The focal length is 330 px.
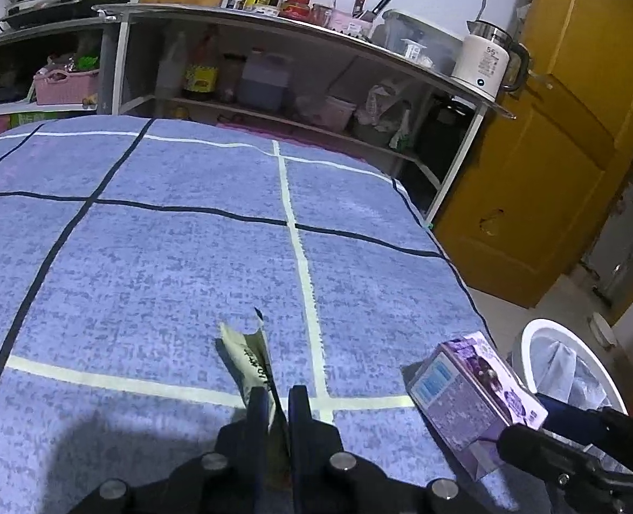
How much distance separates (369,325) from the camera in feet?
0.68

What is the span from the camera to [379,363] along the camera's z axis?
0.18 m

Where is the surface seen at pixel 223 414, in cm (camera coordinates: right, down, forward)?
(-4.0, 6.9, 13.0)

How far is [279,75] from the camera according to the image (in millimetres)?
996

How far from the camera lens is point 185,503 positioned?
0.176ft

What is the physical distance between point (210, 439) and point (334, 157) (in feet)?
1.27

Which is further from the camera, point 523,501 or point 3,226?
point 3,226

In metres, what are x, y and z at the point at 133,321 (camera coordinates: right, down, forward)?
(-0.094, 0.031, 0.151)

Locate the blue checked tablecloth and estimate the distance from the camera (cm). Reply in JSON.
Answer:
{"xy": [152, 274], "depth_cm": 18.0}

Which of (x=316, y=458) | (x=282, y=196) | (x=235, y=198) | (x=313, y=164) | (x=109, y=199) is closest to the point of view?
(x=316, y=458)

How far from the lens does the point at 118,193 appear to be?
0.24 meters

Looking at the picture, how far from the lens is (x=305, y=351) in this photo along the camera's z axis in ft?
0.57

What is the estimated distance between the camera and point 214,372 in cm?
14.5

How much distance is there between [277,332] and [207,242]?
0.09 meters

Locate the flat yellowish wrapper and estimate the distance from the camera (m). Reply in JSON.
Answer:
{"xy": [249, 360], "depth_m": 0.145}

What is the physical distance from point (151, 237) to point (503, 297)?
5.207ft

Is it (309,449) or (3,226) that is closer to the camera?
(309,449)

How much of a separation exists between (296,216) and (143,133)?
0.749 ft

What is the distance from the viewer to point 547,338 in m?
0.31
